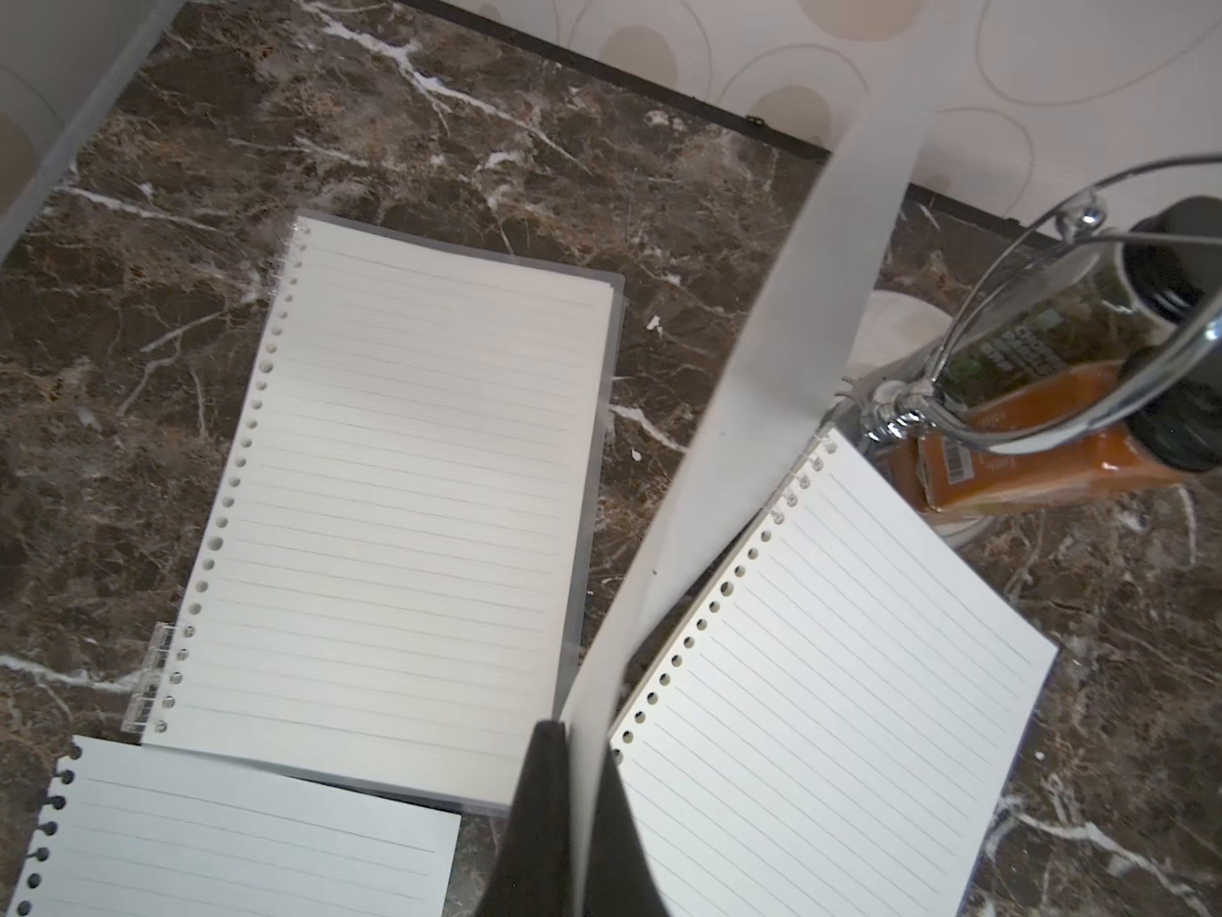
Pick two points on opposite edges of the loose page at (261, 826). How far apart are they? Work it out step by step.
True size ≈ 18.0 cm
Edges: (36, 826), (459, 826)
Size in the image = 459 − 36 = 423 px
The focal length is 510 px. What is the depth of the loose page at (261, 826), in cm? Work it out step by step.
Distance = focal length × true size ÷ size in the image = 510 × 18.0 ÷ 423 = 21.7 cm
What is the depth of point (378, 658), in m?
0.240
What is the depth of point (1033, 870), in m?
0.246
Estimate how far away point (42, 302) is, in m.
0.272
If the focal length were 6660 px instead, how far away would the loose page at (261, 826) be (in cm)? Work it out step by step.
Distance = focal length × true size ÷ size in the image = 6660 × 18.0 ÷ 423 = 283.4 cm
